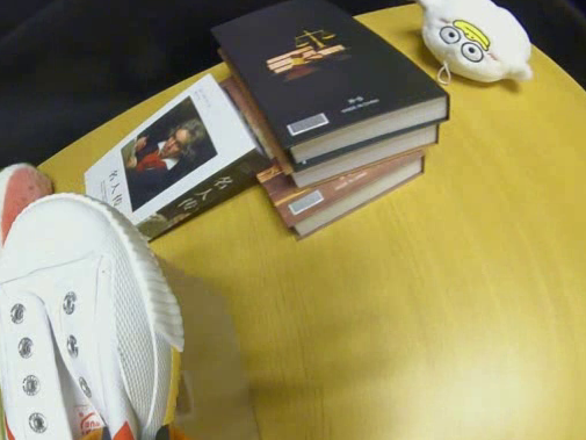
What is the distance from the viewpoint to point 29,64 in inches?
21.66

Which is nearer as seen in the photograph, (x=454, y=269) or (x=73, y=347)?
(x=73, y=347)

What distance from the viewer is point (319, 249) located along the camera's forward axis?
1.365 feet

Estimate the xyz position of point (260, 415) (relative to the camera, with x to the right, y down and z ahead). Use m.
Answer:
(-0.019, 0.221, 0.339)

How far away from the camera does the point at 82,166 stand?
623mm

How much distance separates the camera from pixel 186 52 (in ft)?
2.270

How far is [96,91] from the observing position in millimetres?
671

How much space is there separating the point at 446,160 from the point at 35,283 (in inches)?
16.95

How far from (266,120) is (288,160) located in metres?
0.049

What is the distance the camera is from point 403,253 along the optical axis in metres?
0.388

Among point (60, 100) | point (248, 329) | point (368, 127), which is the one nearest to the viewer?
point (368, 127)

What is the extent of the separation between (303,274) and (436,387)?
0.194 m

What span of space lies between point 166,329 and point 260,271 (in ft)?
0.950

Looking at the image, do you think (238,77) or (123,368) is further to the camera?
(238,77)

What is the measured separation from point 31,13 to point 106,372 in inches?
27.96

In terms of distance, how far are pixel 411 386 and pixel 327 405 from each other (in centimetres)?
8.5

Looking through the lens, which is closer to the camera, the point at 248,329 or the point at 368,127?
the point at 368,127

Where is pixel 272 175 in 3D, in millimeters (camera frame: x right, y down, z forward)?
(-21, -55, 423)

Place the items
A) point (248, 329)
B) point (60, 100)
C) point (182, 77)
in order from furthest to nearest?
point (182, 77), point (60, 100), point (248, 329)

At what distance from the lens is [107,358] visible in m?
0.116

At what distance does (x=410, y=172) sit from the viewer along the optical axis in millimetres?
408

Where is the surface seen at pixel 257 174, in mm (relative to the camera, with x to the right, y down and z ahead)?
(-38, -58, 428)

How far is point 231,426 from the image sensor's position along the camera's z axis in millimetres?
273
